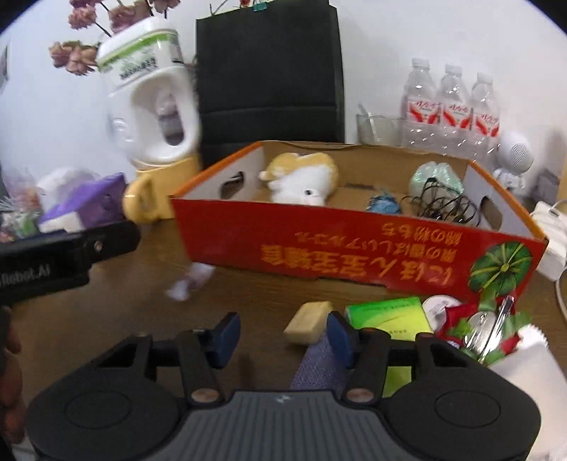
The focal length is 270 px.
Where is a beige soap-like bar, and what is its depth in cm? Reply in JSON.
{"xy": [308, 324], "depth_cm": 16.2}
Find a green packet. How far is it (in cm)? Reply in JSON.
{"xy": [406, 321], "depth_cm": 12.9}
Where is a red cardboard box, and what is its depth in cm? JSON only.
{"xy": [337, 240], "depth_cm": 18.7}
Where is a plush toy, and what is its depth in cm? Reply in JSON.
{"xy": [288, 162], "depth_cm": 34.1}
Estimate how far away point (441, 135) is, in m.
0.362
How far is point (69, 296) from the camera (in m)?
0.221
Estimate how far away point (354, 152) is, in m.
0.351
